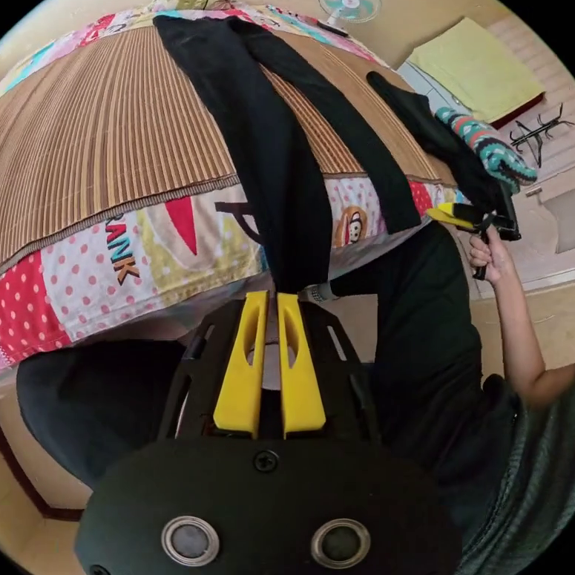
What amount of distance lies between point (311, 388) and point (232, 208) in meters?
0.201

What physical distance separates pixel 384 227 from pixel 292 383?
365 mm

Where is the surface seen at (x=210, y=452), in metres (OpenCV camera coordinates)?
(-0.020, 0.044, 0.043)

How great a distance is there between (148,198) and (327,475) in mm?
250

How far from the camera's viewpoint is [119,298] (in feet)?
0.558

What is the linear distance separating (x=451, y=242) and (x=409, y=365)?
0.327m

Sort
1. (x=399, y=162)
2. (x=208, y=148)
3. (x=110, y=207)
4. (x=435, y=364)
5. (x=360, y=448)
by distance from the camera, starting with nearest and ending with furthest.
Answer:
(x=360, y=448), (x=110, y=207), (x=208, y=148), (x=435, y=364), (x=399, y=162)

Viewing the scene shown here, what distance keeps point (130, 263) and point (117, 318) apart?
6.2cm

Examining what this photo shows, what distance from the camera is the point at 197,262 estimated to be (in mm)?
205

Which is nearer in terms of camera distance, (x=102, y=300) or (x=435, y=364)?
(x=102, y=300)

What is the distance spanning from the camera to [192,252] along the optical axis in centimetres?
20.0

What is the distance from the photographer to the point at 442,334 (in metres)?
0.320

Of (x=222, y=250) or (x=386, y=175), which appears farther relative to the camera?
(x=386, y=175)

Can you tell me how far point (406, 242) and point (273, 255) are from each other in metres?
0.405

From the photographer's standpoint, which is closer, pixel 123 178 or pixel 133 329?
pixel 123 178

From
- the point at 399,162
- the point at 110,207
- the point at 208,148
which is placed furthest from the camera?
the point at 399,162

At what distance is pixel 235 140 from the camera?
0.223 metres

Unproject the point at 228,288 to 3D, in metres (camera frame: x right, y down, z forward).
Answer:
(-0.073, 0.001, 0.256)

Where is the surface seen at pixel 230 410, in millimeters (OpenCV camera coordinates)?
(-19, 41, 61)

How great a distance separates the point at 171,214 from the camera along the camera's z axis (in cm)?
18.8

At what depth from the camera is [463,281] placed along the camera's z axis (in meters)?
0.369

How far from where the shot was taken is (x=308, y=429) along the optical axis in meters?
0.058

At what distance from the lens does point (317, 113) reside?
0.326 meters
